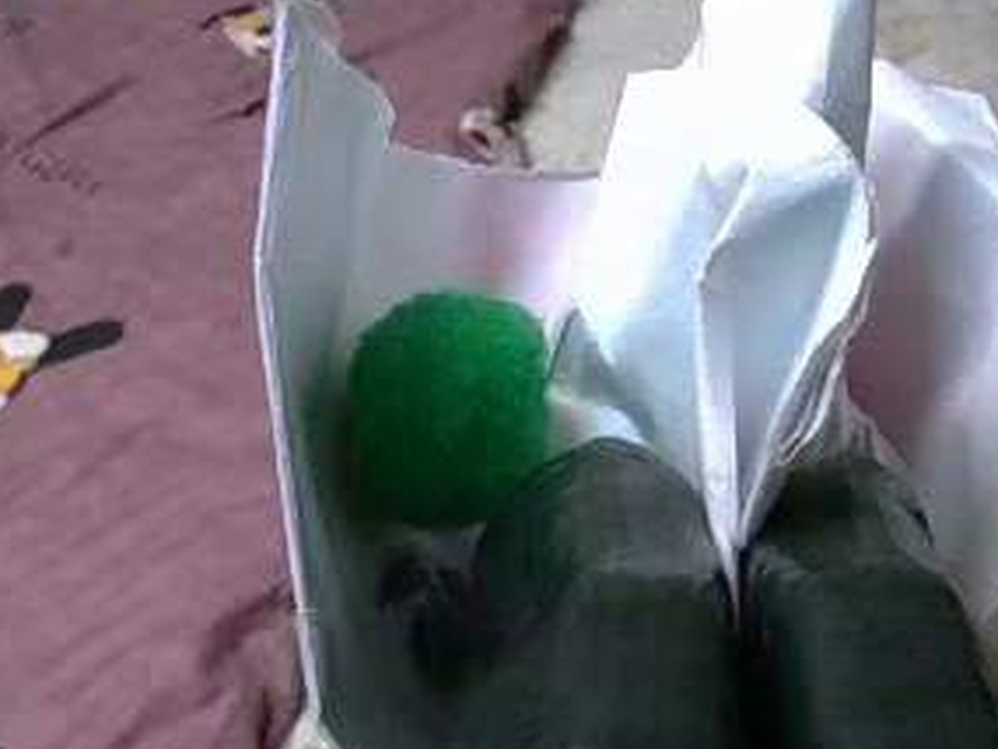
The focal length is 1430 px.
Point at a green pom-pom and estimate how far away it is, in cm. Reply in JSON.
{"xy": [446, 376], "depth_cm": 9.9}
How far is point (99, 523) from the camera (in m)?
0.703
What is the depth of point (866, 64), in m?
0.102
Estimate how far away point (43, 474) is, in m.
0.747
